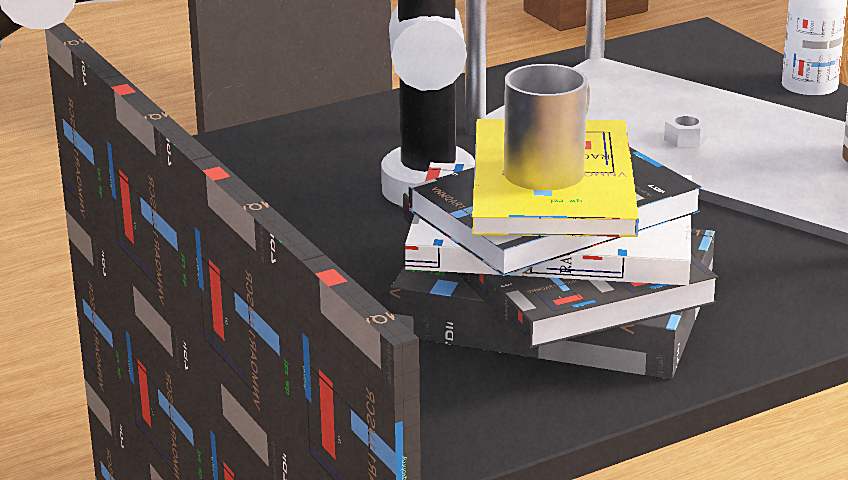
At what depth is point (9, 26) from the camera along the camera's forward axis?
165.5 centimetres

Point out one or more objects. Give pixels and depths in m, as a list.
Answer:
- book (561, 208): 1.449 m

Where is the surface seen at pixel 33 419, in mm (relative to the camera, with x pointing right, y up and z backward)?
(-545, -250, -2545)

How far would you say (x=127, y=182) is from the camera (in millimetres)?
1676

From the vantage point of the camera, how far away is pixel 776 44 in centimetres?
377.0

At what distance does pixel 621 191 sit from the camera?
58.07 inches

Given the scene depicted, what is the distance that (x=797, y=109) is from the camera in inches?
75.79

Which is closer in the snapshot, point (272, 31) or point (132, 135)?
point (132, 135)

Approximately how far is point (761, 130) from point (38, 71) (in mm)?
2135

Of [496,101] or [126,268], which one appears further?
[496,101]

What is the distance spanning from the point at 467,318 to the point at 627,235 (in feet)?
0.519

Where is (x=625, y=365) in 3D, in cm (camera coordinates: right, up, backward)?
(16.4, -10.2, -148.1)

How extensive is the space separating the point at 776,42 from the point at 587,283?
7.966 feet

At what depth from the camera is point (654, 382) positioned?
4.827 ft

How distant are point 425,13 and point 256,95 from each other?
162.3 centimetres

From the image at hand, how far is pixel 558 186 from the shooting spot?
1.477 m

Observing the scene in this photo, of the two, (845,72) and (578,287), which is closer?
(578,287)

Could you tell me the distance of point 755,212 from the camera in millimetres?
1730
